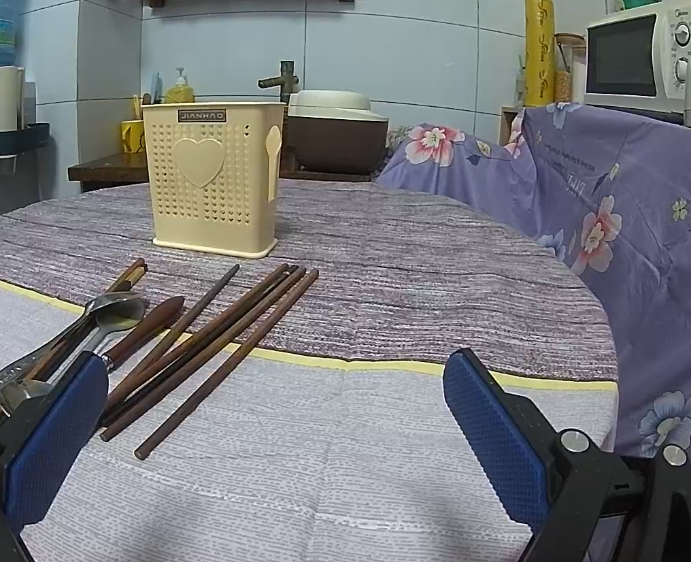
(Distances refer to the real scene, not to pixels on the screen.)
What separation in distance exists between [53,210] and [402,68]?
1138mm

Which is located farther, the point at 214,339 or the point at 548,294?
the point at 548,294

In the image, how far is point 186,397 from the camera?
215 mm

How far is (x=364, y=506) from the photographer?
16.0cm

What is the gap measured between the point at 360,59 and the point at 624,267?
1.027 meters

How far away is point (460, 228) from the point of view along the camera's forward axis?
544mm

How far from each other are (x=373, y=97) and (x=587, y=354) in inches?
47.27

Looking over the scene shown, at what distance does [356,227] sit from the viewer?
528 millimetres

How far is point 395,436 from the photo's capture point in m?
0.201

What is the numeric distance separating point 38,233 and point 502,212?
907mm

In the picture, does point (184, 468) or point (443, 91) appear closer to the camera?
point (184, 468)

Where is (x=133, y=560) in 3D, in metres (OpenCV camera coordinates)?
(-0.073, 0.109, 0.117)

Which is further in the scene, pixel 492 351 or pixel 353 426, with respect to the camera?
pixel 492 351

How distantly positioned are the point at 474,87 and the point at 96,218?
4.069 feet

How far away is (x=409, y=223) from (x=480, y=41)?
1047 millimetres

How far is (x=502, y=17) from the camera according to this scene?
1.165m

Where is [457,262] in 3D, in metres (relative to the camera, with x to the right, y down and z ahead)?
(0.118, -0.017, 0.430)

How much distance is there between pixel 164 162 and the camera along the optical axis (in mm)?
382

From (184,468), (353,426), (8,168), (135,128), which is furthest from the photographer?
(135,128)

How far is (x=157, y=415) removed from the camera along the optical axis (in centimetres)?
19.7

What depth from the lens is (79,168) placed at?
888 millimetres

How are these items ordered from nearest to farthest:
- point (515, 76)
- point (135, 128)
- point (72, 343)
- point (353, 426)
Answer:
point (353, 426), point (72, 343), point (135, 128), point (515, 76)

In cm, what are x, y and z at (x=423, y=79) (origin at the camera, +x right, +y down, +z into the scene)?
(27.8, -65.2, 125.7)
